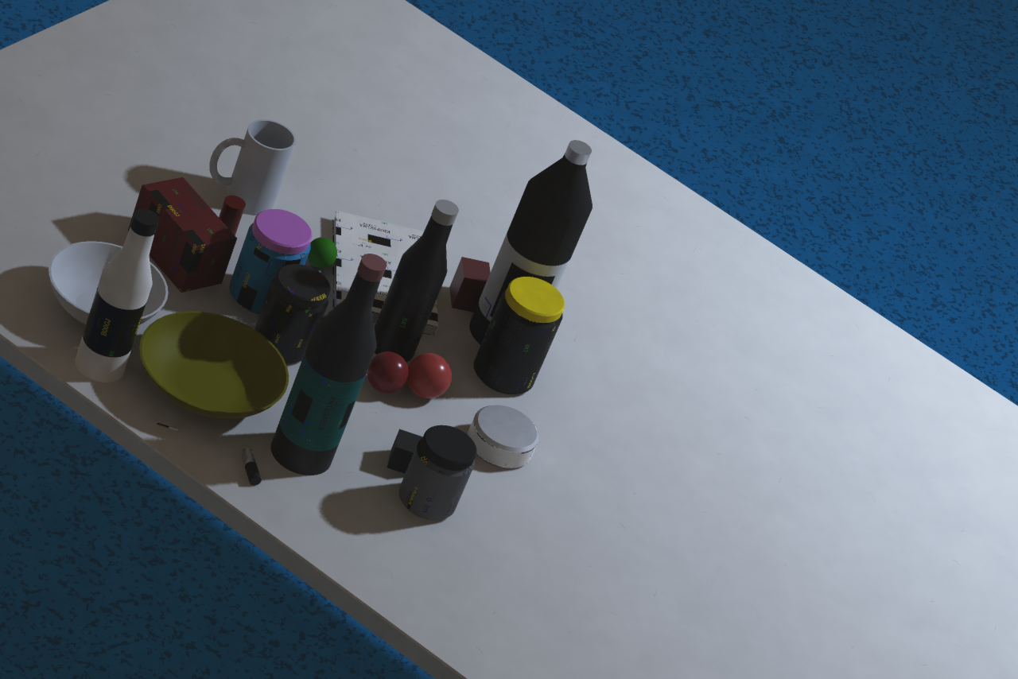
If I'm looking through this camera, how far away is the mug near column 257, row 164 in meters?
3.74

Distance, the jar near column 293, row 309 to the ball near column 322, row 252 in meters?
0.22

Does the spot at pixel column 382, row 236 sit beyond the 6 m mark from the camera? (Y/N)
N

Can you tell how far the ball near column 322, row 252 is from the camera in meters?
3.72

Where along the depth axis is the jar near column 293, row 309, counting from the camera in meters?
3.51

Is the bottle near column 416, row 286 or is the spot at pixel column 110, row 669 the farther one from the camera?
spot at pixel column 110, row 669

